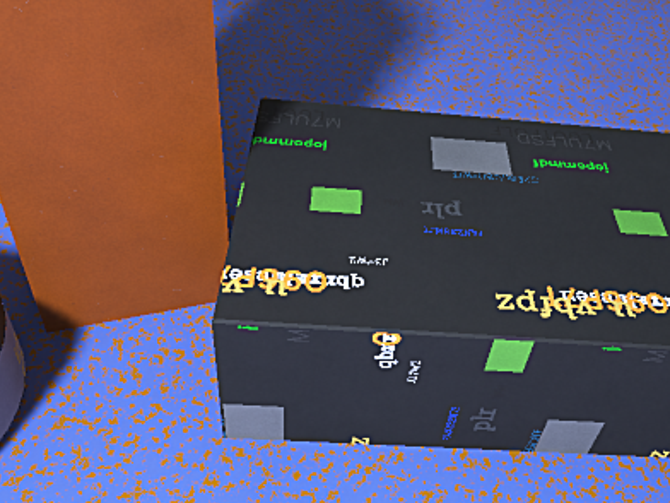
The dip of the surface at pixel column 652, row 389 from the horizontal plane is 90°.
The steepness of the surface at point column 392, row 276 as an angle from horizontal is 0°.
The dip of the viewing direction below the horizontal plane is 46°.
